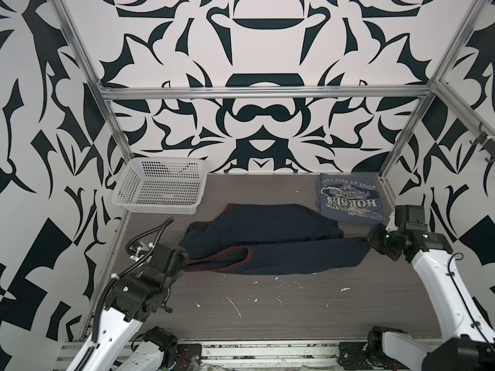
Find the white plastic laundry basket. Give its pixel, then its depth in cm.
(153, 184), 118.8 cm
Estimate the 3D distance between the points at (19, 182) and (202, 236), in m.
0.533
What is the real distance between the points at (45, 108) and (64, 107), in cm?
8.5
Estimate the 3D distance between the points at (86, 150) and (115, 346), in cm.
71.8
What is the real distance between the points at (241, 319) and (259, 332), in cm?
7.1
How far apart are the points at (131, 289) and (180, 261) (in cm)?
11.1
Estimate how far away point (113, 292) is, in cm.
48.3
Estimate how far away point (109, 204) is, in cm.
100.9
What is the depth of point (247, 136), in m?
1.134
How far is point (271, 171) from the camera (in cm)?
127.8
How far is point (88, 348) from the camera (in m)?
0.423
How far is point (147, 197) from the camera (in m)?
1.133
